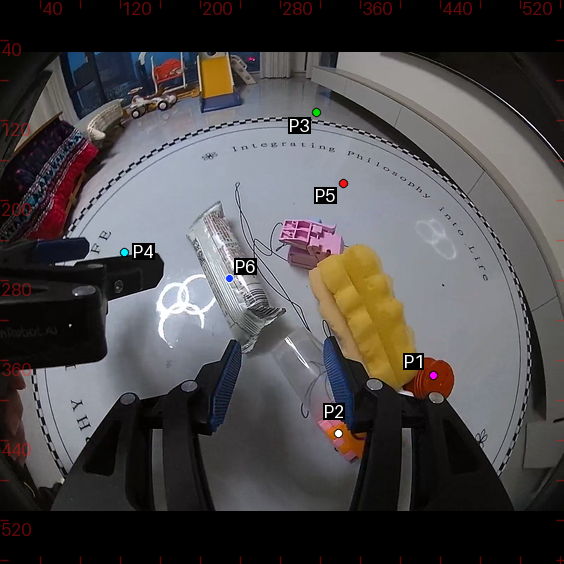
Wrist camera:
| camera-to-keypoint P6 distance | 0.155 m. |
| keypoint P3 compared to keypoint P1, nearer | Keypoint P1. |
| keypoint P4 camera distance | 0.195 m. |
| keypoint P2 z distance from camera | 0.105 m. |
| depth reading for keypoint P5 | 0.250 m. |
